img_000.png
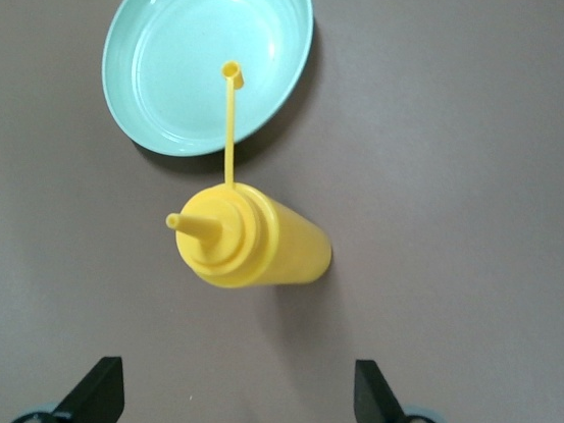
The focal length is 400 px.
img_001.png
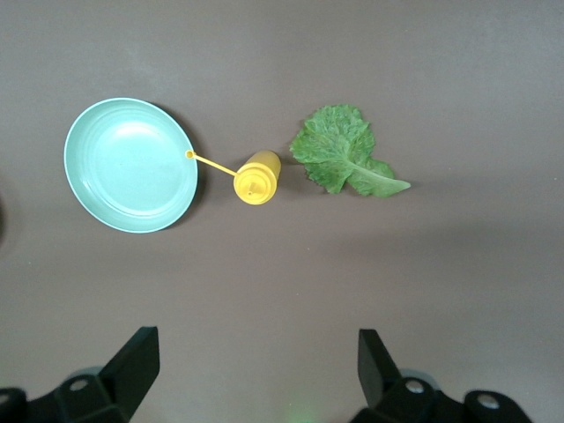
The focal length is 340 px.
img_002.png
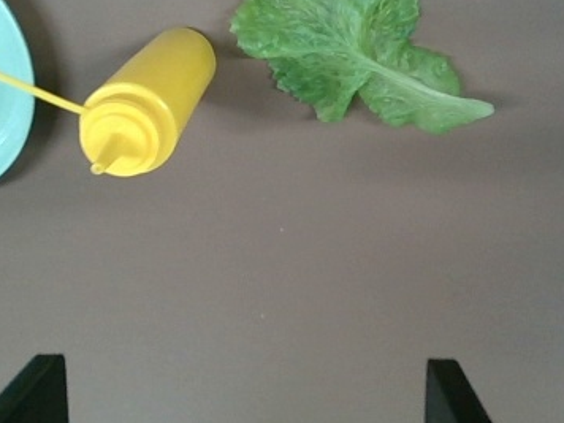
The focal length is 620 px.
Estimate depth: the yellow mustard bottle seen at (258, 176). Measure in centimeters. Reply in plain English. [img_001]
Looks like 36.5cm.
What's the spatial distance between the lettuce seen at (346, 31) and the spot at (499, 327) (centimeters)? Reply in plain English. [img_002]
The distance is about 27.9cm.
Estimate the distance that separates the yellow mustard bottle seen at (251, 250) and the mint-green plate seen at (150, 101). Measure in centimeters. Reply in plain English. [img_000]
roughly 26.0cm
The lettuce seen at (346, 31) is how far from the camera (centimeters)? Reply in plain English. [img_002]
Approximately 37.7cm.
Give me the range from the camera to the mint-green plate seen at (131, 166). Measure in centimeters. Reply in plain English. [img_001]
It's about 51.7cm away.
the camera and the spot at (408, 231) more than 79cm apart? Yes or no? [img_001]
No
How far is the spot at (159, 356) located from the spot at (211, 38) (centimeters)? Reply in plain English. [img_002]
Roughly 28.3cm in a straight line.
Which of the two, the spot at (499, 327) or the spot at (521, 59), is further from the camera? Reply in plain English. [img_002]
the spot at (499, 327)
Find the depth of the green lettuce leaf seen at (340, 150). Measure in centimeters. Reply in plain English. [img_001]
47.9cm or so.
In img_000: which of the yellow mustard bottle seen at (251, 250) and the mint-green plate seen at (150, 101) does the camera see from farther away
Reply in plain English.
Farther: the mint-green plate
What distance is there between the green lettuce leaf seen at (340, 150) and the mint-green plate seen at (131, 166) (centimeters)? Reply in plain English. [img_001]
The distance is about 31.3cm.
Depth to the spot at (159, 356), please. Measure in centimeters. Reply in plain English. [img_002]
Its depth is about 54.4cm.
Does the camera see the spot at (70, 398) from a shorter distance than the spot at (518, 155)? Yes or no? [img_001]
Yes
